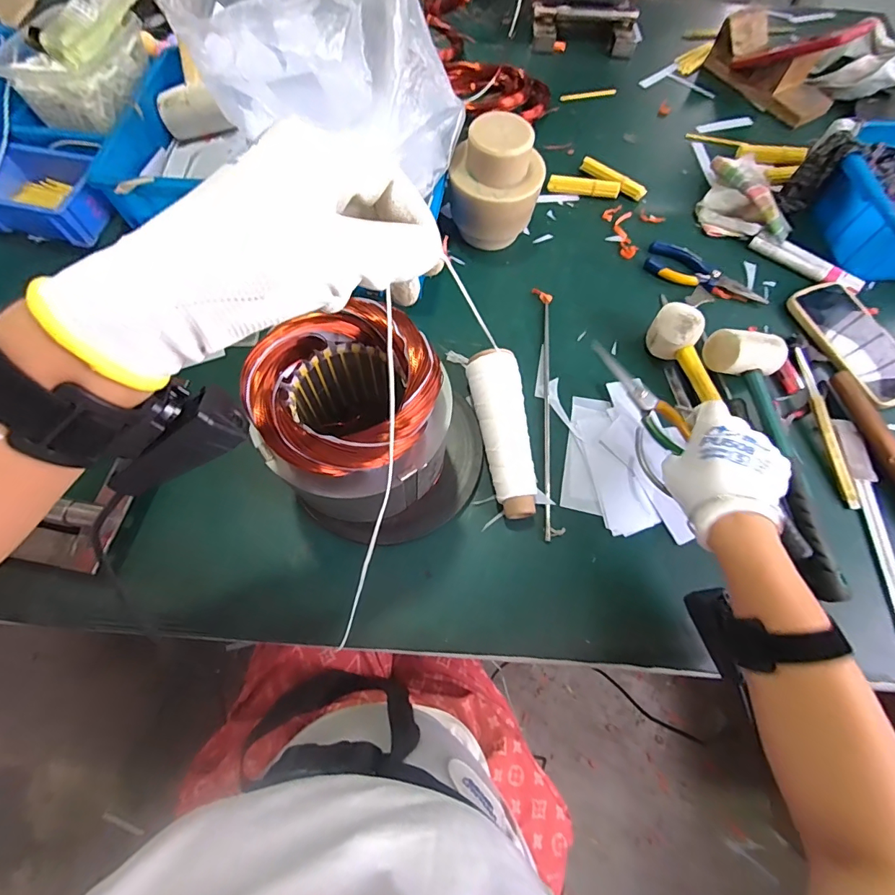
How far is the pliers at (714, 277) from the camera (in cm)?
56.0
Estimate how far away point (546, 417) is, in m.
0.48
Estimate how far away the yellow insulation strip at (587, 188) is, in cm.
61.7
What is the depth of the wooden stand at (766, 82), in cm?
70.5
